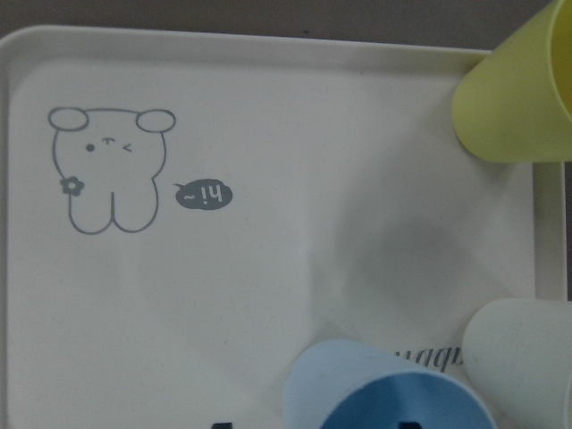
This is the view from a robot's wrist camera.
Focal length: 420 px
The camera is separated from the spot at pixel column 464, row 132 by 0.227 m.
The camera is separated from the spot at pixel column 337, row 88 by 0.226 m.
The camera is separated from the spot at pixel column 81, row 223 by 0.203 m.
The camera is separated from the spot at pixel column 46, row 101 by 0.201 m.
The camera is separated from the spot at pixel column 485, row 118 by 0.203 m.
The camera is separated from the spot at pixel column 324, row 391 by 0.156 m.
